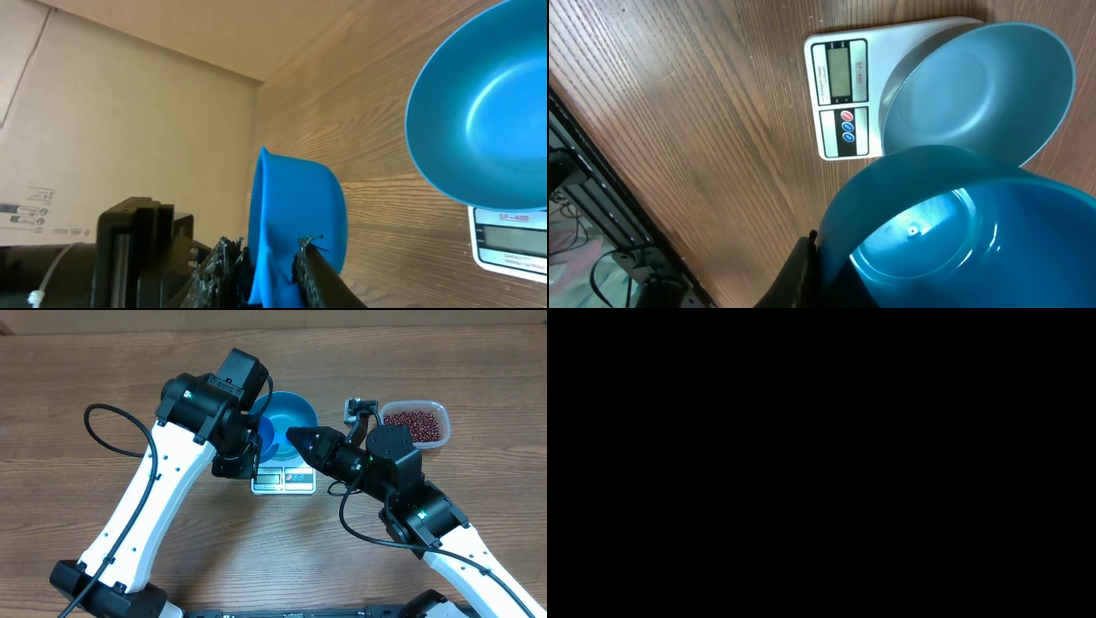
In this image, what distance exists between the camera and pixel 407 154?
0.40 metres

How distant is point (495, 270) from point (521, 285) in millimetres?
21

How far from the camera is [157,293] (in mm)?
120

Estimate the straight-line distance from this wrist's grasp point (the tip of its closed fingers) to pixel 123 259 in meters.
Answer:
0.07

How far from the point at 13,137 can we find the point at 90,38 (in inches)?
11.87

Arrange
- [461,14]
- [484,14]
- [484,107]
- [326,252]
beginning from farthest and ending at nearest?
[461,14] → [484,107] → [484,14] → [326,252]

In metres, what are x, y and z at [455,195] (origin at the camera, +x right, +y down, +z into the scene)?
(0.154, 0.036, 0.230)

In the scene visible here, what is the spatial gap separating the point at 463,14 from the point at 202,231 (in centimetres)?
80.0

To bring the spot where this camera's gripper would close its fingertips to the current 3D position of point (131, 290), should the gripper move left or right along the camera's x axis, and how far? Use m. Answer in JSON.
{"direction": "left", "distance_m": 0.061}

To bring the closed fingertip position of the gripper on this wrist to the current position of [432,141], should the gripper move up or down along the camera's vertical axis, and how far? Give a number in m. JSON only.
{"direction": "up", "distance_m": 0.046}

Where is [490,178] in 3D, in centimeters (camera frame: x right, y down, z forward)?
(19.9, 2.4, 25.0)

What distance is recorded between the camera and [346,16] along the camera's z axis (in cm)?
59.1

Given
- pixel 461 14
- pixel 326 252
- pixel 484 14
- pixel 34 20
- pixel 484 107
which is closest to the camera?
pixel 326 252

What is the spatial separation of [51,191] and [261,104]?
2.101 feet

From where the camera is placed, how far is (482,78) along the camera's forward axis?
274 mm

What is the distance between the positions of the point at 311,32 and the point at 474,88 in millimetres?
455

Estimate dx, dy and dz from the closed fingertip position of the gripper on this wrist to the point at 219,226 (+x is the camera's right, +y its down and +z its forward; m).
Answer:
(-0.165, 0.200, 0.789)

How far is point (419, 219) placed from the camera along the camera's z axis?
361 millimetres

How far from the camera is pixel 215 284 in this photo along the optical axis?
0.06 meters

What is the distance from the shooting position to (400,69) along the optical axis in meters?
0.43

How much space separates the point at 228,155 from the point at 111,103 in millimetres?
366

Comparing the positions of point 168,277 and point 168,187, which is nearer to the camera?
point 168,277

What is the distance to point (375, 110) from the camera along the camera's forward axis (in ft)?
1.53

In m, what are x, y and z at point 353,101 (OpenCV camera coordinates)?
(0.155, -0.097, 0.524)

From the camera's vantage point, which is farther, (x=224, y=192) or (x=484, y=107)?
(x=224, y=192)

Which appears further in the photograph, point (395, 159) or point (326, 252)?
point (395, 159)

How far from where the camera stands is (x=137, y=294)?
123 mm
